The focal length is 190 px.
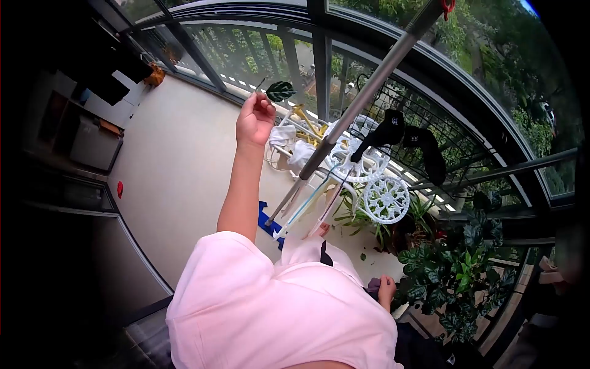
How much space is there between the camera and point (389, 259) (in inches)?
44.45

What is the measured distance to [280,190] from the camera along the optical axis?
140.1 cm

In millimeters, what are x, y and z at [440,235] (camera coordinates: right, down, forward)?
(753, 258, 793)

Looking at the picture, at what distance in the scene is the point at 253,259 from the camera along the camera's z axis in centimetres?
24.0

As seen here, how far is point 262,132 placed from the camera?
351 millimetres

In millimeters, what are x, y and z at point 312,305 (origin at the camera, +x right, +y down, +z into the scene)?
(15, 152, 208)

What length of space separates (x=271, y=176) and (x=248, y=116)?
41.84 inches

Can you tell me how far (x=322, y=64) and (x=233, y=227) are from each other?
567 mm

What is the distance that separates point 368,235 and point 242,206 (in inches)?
42.43

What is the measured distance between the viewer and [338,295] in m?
0.245

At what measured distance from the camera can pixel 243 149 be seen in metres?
0.338

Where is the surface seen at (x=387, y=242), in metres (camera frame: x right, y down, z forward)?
(0.535, 0.341, 1.044)

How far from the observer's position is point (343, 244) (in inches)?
50.13

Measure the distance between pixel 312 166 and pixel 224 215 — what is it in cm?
29.9

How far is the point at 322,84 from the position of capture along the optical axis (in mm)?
648

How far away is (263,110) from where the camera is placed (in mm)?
362
